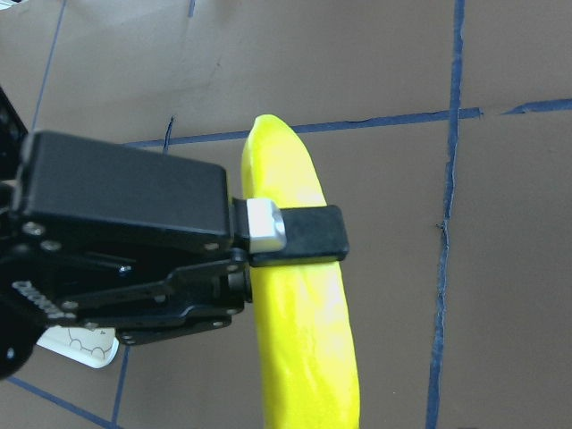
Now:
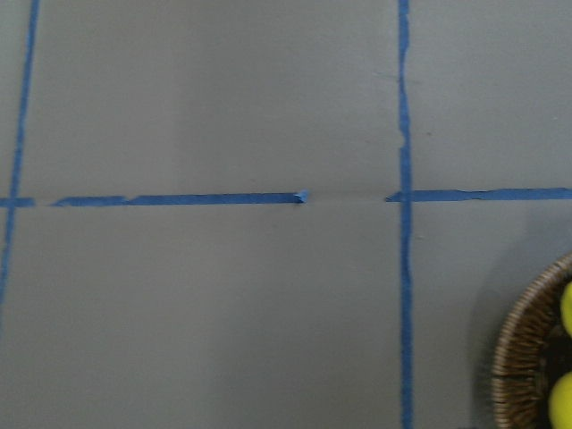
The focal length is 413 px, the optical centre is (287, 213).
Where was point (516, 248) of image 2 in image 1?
out of view
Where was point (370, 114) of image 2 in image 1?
out of view
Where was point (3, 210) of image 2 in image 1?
[445, 122]
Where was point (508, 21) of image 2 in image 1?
out of view
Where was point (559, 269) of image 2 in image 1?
out of view
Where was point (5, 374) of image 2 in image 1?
[455, 294]
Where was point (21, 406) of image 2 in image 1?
[479, 330]
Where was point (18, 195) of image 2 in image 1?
[460, 106]
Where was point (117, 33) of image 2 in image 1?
out of view
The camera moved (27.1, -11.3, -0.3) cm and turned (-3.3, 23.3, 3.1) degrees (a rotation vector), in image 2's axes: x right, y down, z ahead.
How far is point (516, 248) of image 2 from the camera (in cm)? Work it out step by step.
Match in image 1: out of view, so can't triangulate
Estimated depth ≈ 35.2 cm
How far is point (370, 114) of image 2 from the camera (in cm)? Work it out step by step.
Match in image 1: out of view, so can't triangulate
Estimated depth ≈ 38.7 cm
